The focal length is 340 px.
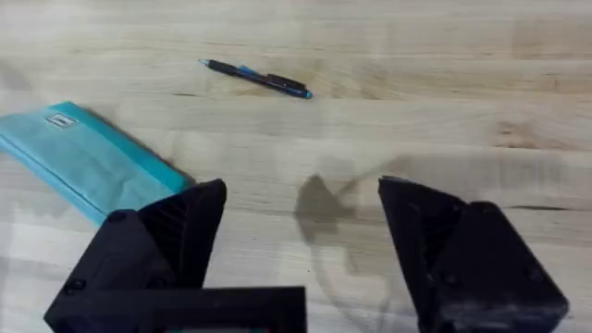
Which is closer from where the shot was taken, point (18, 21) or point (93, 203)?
point (93, 203)

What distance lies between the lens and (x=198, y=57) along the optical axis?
0.42 metres

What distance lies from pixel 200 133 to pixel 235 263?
159 mm

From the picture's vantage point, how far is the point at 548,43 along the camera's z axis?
1.114 ft

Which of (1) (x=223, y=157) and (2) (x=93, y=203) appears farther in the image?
(1) (x=223, y=157)

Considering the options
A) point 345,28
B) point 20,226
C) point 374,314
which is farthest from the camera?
point 20,226

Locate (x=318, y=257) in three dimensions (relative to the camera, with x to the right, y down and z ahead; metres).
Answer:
(0.020, 0.105, 0.369)

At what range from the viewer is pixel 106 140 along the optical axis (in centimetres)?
39.0

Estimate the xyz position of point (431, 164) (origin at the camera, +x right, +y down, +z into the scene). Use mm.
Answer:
(137, 3, 353)

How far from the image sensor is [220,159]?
401mm

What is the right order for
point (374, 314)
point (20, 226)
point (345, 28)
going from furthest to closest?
point (20, 226), point (345, 28), point (374, 314)

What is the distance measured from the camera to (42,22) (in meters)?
0.47

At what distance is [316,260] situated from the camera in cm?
36.9

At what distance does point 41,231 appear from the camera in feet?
1.45

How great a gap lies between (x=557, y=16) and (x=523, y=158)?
0.15m

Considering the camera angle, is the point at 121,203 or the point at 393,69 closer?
the point at 121,203

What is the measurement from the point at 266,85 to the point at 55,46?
0.31 m

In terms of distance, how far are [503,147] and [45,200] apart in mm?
554

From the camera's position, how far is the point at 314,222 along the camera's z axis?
373 millimetres

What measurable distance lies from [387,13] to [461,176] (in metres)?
0.19

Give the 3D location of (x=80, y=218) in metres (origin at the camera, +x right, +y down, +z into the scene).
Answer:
(-0.282, 0.073, 0.433)

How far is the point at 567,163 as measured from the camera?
0.33 m

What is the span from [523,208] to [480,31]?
0.19 metres
